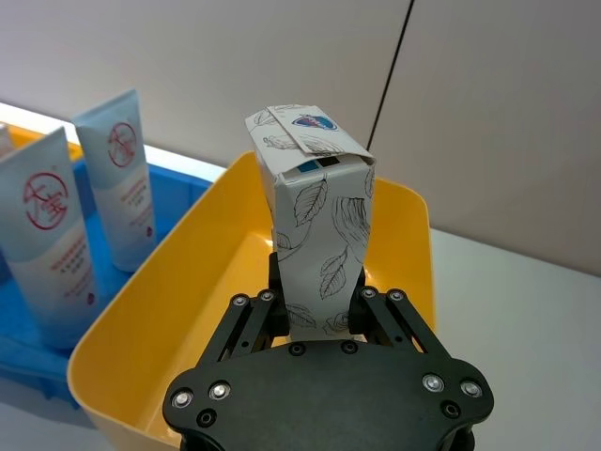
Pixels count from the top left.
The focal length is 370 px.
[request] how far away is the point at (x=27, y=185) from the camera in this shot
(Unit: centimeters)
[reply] I'd say 22.3 cm.
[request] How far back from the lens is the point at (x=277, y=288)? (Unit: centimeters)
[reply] The depth is 15.5 cm.
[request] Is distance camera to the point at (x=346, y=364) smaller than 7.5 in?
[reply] Yes
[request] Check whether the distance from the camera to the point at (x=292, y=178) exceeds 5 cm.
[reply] Yes
